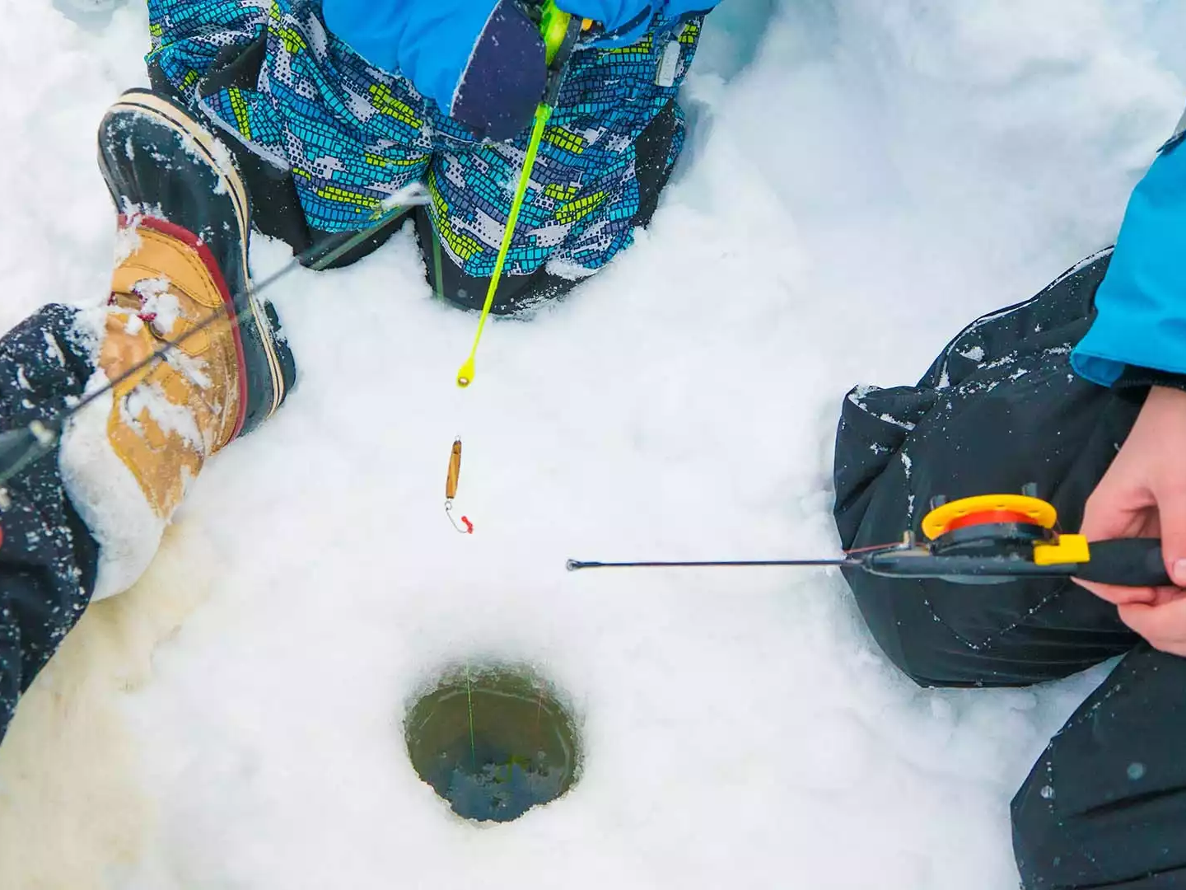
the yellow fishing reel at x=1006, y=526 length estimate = 10.2 cm
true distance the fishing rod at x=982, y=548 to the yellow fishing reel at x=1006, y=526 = 2.0 cm
